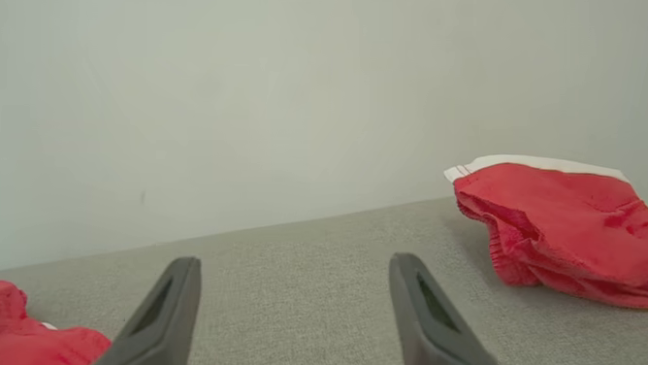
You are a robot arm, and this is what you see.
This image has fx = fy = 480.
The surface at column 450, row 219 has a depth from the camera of 44.1 cm.
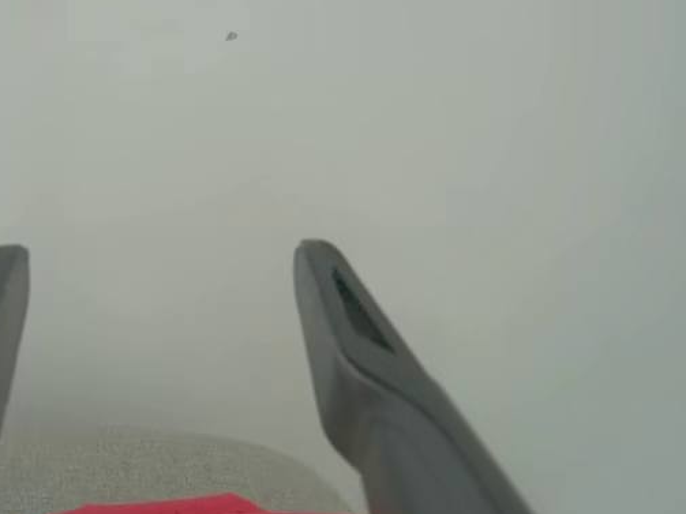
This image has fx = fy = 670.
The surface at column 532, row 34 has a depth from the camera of 45.0 cm.
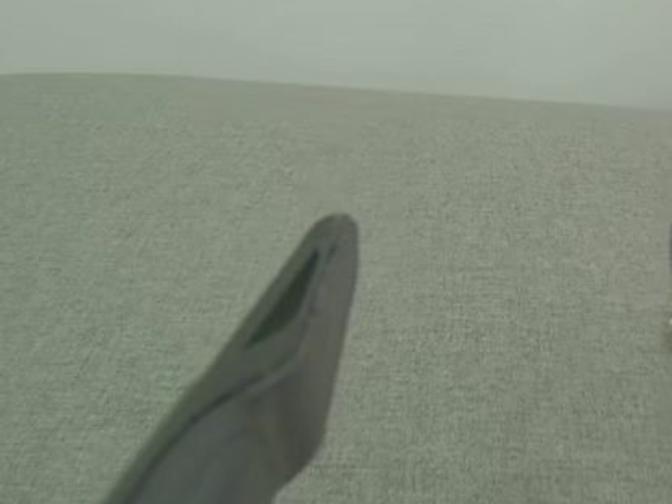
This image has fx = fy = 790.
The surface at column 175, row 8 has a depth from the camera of 60.9 cm.
